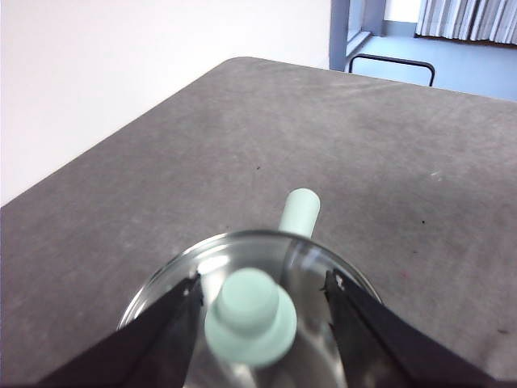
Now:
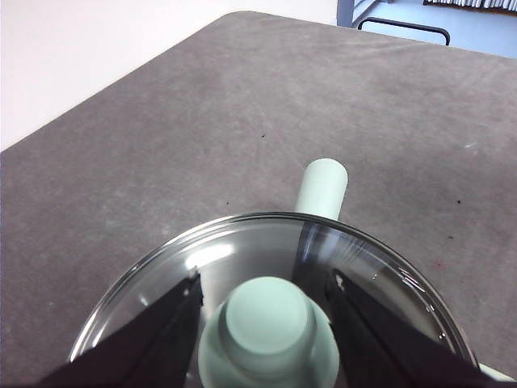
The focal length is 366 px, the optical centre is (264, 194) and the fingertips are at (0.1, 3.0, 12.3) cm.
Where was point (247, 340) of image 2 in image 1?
[236, 306]
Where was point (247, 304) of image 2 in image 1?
[235, 284]
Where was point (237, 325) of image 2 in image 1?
[230, 298]
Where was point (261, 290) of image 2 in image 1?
[245, 275]
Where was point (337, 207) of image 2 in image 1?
[311, 228]
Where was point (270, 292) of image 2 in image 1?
[251, 278]
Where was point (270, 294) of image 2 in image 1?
[251, 279]
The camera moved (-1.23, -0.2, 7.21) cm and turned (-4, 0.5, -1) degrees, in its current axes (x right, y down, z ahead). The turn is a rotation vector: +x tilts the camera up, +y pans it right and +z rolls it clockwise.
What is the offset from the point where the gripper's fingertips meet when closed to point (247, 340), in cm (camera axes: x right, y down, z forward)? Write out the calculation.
Same point in image 1: (236, 306)
Lens distortion: small
With the camera's turn undone = (236, 306) rotated by (4, -0.5, 1) degrees = (232, 278)
Shift in y = 278 − 340 = -62 px
Pixels from centre = 278 − 194 = 84 px
Depth = (focal length × move down − pixels from centre × move ahead) ÷ shift = (366 × (-0.2) − 84 × 7.21) ÷ (-62) = (-73.2 − 605.64) ÷ (-62) = -678.84 ÷ (-62) = 10.9 cm
Right of the camera = (x − centre x) × depth ÷ focal length = (247 − 264) × 10.9 ÷ 366 = -0.5 cm
Down from the camera = (y − centre y) × depth ÷ focal length = (340 − 194) × 10.9 ÷ 366 = 4.3 cm
From the fingertips = (right, down, depth) − fingertips = (-0.5, 4.3, 10.9) − (0.1, 3.0, 12.3) = (-0.6, 1.3, -1.4) cm
Between the fingers? yes
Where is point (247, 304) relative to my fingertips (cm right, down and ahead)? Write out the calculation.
Same point in image 1: (235, 284)
Lens distortion: small
With the camera's turn undone = (235, 284) rotated by (4, -0.5, 1) degrees = (231, 257)
Shift in y = 257 − 304 = -47 px
Pixels from centre = 257 − 194 = 63 px
Depth = (focal length × move down − pixels from centre × move ahead) ÷ shift = (366 × (-0.2) − 63 × 7.21) ÷ (-47) = (-73.2 − 454.23) ÷ (-47) = -527.43 ÷ (-47) = 11.2 cm
Right of the camera = (x − centre x) × depth ÷ focal length = (247 − 264) × 11.2 ÷ 366 = -0.5 cm
Down from the camera = (y − centre y) × depth ÷ focal length = (304 − 194) × 11.2 ÷ 366 = 3.4 cm
From the fingertips = (right, down, depth) − fingertips = (-0.5, 3.4, 11.2) − (0.1, 3.0, 12.3) = (-0.6, 0.4, -1.1) cm
Between the fingers? yes
